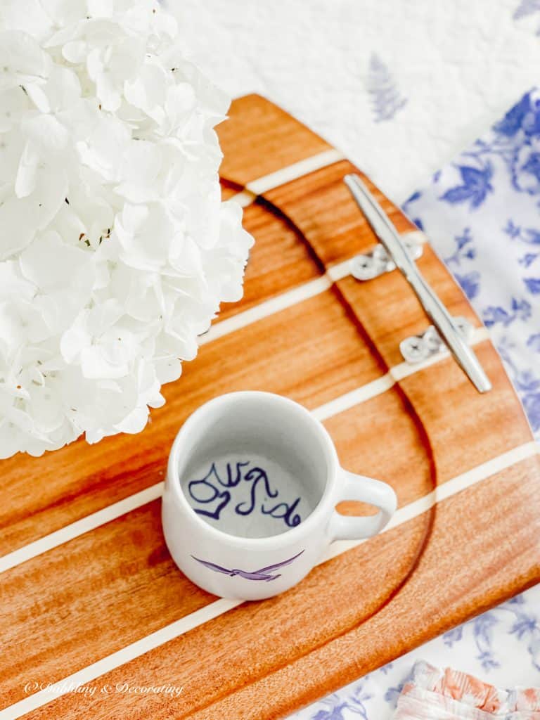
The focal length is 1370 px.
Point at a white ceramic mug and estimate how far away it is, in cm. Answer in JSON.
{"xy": [259, 496], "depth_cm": 69.1}
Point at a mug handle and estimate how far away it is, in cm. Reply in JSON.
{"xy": [363, 496], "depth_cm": 65.3}
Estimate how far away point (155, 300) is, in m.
0.584
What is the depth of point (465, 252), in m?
0.891
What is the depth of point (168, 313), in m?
0.589
